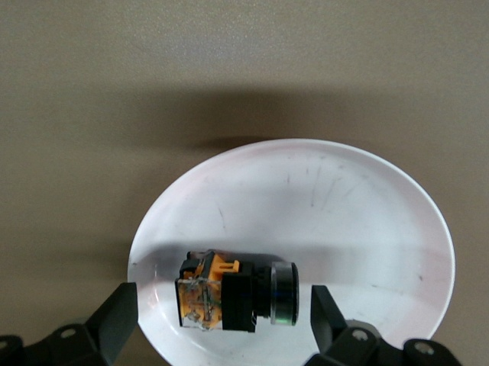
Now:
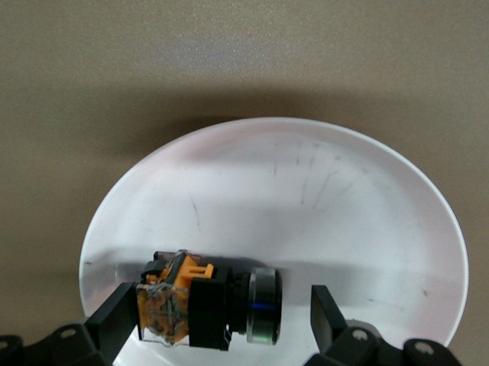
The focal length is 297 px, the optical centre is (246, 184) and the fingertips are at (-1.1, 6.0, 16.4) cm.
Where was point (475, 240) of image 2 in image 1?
[462, 231]
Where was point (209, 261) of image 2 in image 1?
[235, 258]
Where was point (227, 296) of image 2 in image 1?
[253, 286]
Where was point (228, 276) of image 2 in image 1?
[252, 270]
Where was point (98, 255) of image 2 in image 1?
[141, 256]
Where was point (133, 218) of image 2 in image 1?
[168, 224]
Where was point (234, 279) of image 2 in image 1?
[258, 272]
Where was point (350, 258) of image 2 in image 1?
[354, 250]
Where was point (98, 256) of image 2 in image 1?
[142, 258]
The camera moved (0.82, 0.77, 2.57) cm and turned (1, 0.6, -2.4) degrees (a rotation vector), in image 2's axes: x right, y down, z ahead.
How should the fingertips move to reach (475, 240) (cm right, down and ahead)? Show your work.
Match in image 1: (462, 231)
Lens distortion: small
Corrected for the turn = (462, 231) rotated by (-1, -0.6, 2.4) degrees = (456, 245)
Shift in x = 456 − 475 = -19 px
Pixels from centre = 456 − 246 = 210 px
Depth = (focal length × move right − pixels from centre × move ahead) ÷ shift = (297 × 0.82 − 210 × 2.57) ÷ (-19) = (243.54 − 539.7) ÷ (-19) = -296.16 ÷ (-19) = 15.6 cm
Right of the camera ≈ 12.2 cm
Down from the camera ≈ 3.0 cm
From the fingertips = (right, down, depth) − fingertips = (12.2, 3.0, 15.6) − (-1.1, 6.0, 16.4) = (13.3, -3.0, -0.8) cm
Between the fingers? no
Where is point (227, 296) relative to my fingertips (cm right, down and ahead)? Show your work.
Match in image 1: (253, 286)
Lens distortion: small
Corrected for the turn = (253, 286) rotated by (-1, -0.6, 2.4) degrees = (246, 292)
Shift in x = 246 − 227 = 19 px
Pixels from centre = 246 − 246 = 0 px
Depth = (focal length × move right − pixels from centre × move ahead) ÷ shift = (297 × 0.82 − 0 × 2.57) ÷ 19 = (243.54 − 0) ÷ 19 = 243.54 ÷ 19 = 12.8 cm
Right of the camera = (x − centre x) × depth ÷ focal length = (227 − 246) × 12.8 ÷ 297 = -0.8 cm
Down from the camera = (y − centre y) × depth ÷ focal length = (296 − 184) × 12.8 ÷ 297 = 4.8 cm
From the fingertips = (right, down, depth) − fingertips = (-0.8, 4.8, 12.8) − (-1.1, 6.0, 16.4) = (0.3, -1.2, -3.6) cm
Between the fingers? maybe
